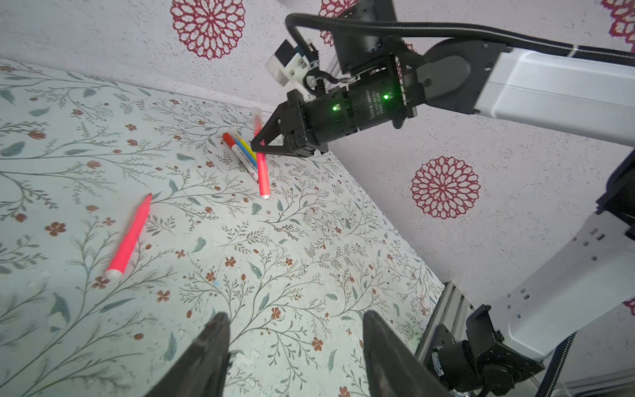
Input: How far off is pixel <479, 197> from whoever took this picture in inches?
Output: 23.5 inches.
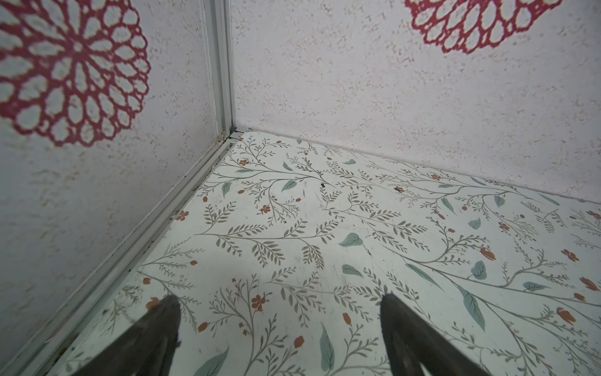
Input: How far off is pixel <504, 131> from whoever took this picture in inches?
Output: 14.7 inches.
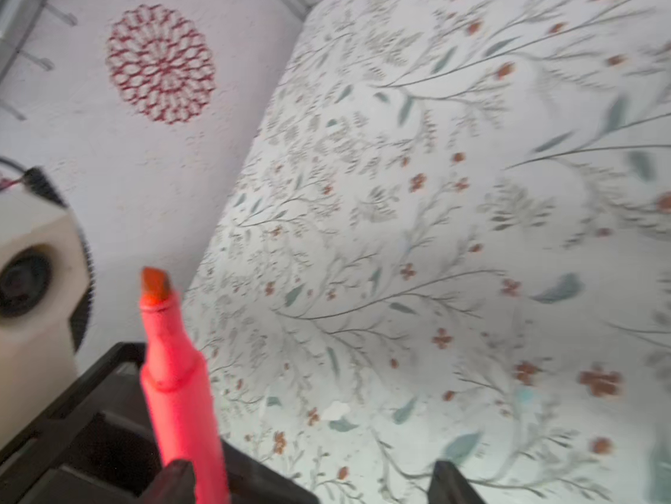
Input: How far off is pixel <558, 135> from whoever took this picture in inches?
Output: 10.9 inches.
